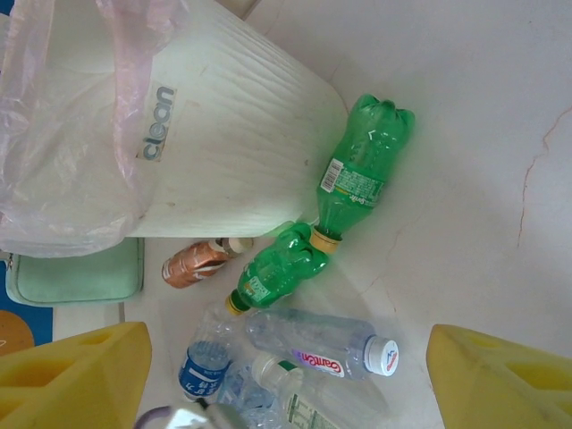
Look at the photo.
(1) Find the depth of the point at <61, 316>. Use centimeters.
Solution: 77.5
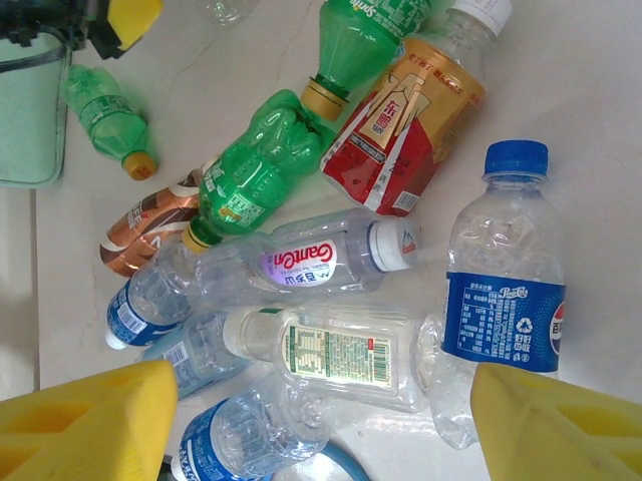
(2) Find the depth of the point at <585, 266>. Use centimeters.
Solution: 20.9
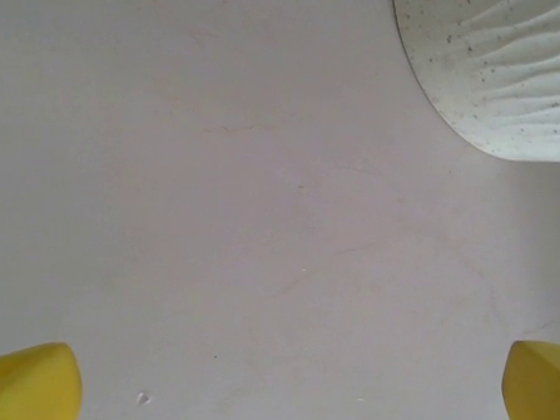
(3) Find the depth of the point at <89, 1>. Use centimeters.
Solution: 21.7
